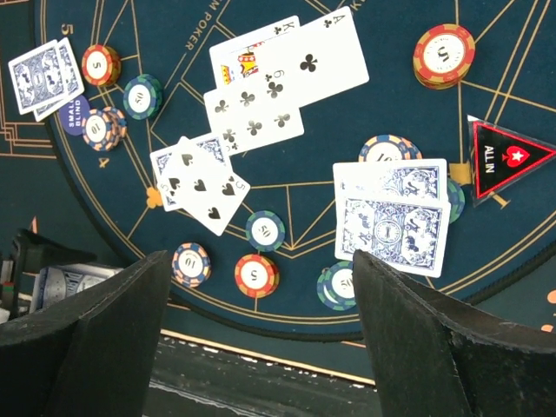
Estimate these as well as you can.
What's the horizontal offset of the black triangle seen at (508, 158) from the tool tip in this view? Tell me briefly. 7.2in to the right.
Checking alignment with the blue button seen at (74, 115): does the arm go left or right? Answer in a sentence. I'm going with left.
